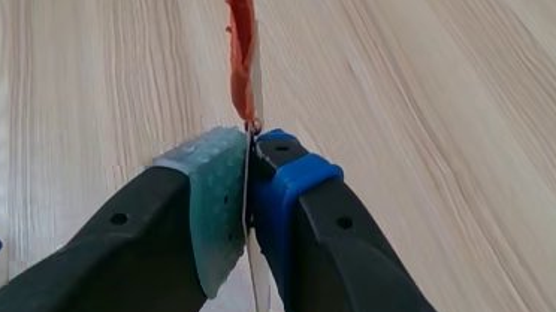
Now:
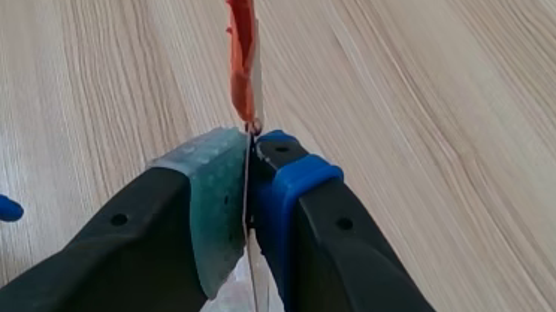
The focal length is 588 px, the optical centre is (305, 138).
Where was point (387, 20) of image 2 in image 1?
[397, 51]
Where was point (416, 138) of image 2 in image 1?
[415, 154]
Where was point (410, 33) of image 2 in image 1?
[417, 64]
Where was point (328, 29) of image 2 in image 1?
[342, 56]
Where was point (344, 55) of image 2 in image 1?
[355, 79]
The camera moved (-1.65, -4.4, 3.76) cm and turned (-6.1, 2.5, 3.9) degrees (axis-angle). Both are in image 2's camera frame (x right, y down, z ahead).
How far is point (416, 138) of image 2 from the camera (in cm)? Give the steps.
Same point in image 1: (415, 154)
Lens distortion: small
Without the rotation = (415, 154) rotated by (6.1, -2.5, -3.9) degrees = (388, 85)
Disparity in y = 85 - 138 = -53 px
Pixels from centre = 85 - 138 = -53 px
Depth = (focal length * move down - pixels from centre * move ahead) / disparity = (588 * (-4.4) - (-53) * 3.76) / (-53) = (-2587.2 - (-199.28)) / (-53) = -2387.92 / (-53) = 45.1 cm
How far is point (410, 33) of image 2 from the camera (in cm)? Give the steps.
Same point in image 1: (417, 64)
Lens distortion: small
Without the rotation = (417, 64) rotated by (6.1, -2.5, -3.9) degrees = (385, -7)
Disparity in y = -7 - 33 = -40 px
Pixels from centre = -7 - 138 = -145 px
Depth = (focal length * move down - pixels from centre * move ahead) / disparity = (588 * (-4.4) - (-145) * 3.76) / (-40) = (-2587.2 - (-545.2)) / (-40) = -2042 / (-40) = 51.0 cm
